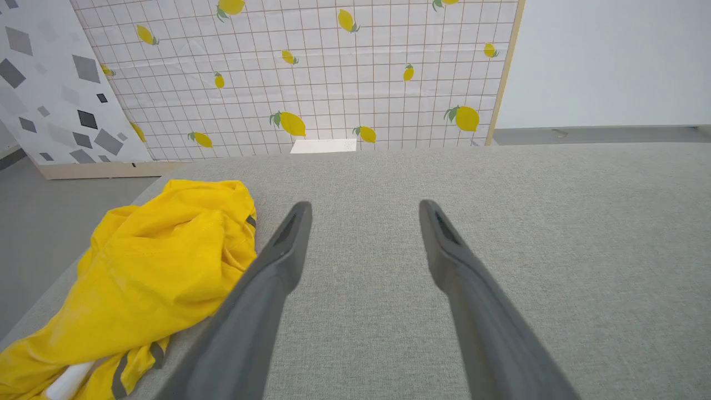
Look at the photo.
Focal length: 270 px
The camera's distance to the spot at x=355, y=29 comes out to 75.6 cm.
A straight line from the spot at x=250, y=131 to the spot at x=210, y=197 would be 77.1 cm long.
Judging by eye, the spot at x=116, y=57 is 80.6 cm from the camera.
